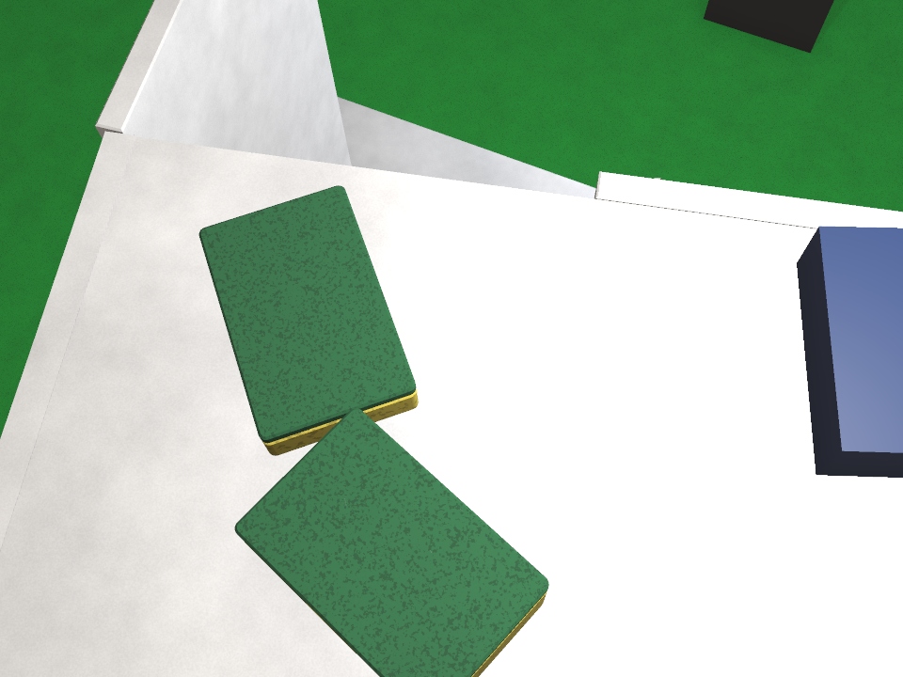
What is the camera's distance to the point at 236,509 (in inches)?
16.97

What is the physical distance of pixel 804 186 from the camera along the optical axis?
2.078 meters

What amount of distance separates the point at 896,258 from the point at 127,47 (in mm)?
2080

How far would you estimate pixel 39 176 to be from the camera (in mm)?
2127

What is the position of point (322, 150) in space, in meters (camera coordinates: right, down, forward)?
(-0.099, -0.143, 0.826)

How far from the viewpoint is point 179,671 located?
40.8cm

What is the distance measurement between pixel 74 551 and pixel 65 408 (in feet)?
0.198

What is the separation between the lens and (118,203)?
0.486m

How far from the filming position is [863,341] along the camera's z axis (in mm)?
416

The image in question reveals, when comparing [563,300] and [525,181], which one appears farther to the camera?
[525,181]

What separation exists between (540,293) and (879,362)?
138 millimetres

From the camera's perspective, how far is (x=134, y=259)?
47.5cm

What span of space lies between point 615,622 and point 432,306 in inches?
5.90

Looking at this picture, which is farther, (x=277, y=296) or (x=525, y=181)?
(x=525, y=181)

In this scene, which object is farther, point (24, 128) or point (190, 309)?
point (24, 128)

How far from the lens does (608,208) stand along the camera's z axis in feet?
1.570

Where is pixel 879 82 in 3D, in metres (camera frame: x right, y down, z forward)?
(0.854, -0.512, 2.164)
